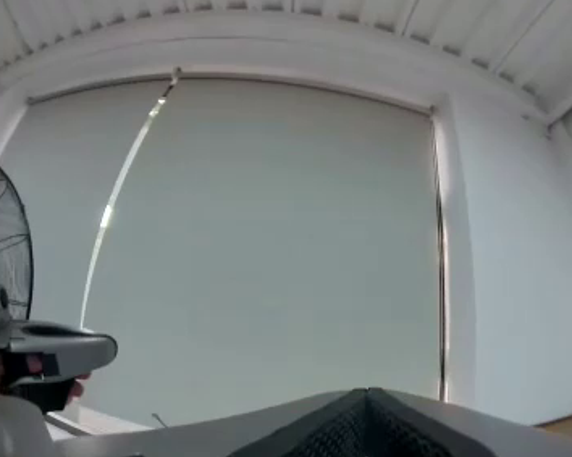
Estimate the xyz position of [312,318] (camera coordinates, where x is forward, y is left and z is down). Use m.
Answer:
(1.005, -0.101, 0.387)

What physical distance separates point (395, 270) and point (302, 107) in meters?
1.099

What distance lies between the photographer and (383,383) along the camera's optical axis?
2.856 ft

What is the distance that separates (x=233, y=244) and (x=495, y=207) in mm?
1310

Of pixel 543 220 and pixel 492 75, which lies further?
pixel 492 75

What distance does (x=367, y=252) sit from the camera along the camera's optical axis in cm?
110.1

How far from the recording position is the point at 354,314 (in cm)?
99.8

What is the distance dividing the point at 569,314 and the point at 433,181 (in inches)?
45.03

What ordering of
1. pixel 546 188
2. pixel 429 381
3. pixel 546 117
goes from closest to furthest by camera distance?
pixel 429 381, pixel 546 188, pixel 546 117

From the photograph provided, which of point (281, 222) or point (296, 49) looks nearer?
point (281, 222)

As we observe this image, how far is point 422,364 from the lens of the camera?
34.68 inches

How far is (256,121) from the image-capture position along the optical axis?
141.5cm

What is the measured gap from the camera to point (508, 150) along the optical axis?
1.085m

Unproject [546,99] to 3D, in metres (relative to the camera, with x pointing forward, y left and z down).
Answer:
(1.115, -1.901, -1.172)

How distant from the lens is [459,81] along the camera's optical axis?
49.73 inches

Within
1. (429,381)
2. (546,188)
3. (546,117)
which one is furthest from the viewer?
(546,117)

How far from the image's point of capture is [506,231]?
883 millimetres

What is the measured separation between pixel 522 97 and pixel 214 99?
2.164m

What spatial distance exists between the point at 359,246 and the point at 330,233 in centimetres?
15.2

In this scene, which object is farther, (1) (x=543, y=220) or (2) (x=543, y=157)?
(2) (x=543, y=157)

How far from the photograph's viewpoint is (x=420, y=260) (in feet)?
3.514

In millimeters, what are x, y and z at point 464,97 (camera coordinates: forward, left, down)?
(1252, -1093, -937)

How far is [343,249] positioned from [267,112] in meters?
0.927
